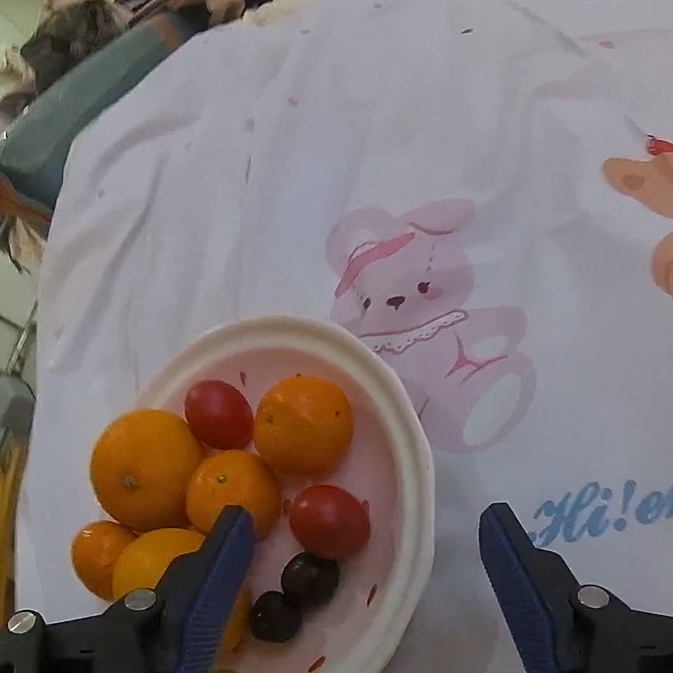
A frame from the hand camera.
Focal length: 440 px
From the camera's view, relative to the red tomato seen at [330, 523], the printed white cloth seen at [630, 208] is on the right.
In this shot, the vertical image direction of the printed white cloth seen at [630, 208] with respect to the red tomato seen at [330, 523] is up.
